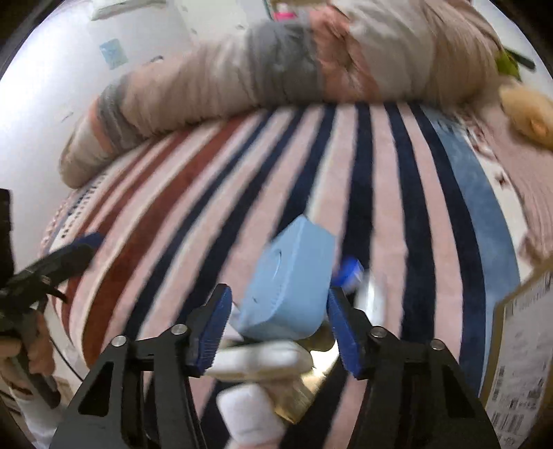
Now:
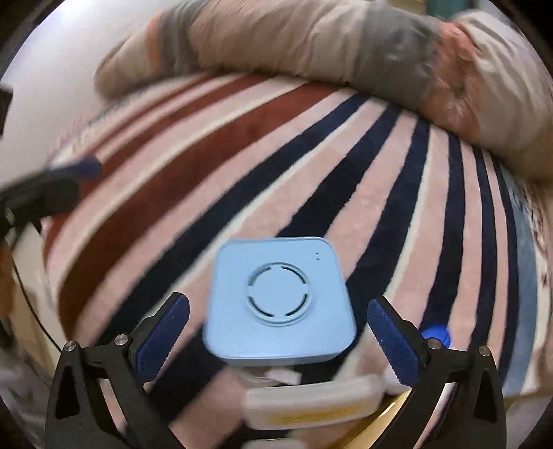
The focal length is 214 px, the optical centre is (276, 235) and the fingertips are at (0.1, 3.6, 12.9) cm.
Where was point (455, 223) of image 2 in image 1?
[359, 174]
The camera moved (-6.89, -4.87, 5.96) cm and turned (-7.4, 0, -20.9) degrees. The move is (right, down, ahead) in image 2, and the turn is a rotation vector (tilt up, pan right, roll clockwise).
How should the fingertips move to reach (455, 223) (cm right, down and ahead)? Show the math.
In image 1: (359, 174)
Lens distortion: too large to triangulate
Depth by eye ≈ 17.6 cm
Right of the camera ≈ 20.2 cm
Down from the camera ≈ -1.4 cm
From the fingertips = (right, down, depth) - fingertips = (20.2, -1.4, 17.6) - (0.1, 3.6, 12.9) = (20.1, -5.0, 4.7) cm
Between the fingers? no
